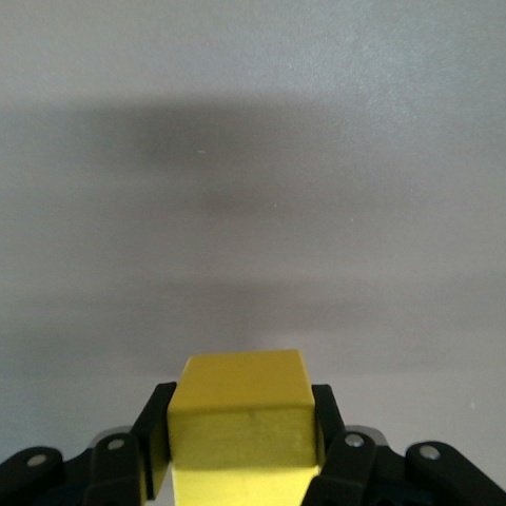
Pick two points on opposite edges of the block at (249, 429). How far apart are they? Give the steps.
Real size ≈ 4.8 cm
Opposite edges: (169, 435), (316, 425)
Size in pixels = sqrt((316 - 169)^2 + (435 - 425)^2) = 147 px
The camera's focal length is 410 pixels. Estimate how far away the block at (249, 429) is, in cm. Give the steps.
Depth = focal length * real size / size in pixels = 410 * 4.8 / 147 = 13.4 cm
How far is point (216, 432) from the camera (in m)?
0.131
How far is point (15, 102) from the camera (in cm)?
19.7
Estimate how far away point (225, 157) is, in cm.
20.5
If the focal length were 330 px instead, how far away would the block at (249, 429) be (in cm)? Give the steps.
Depth = focal length * real size / size in pixels = 330 * 4.8 / 147 = 10.8 cm
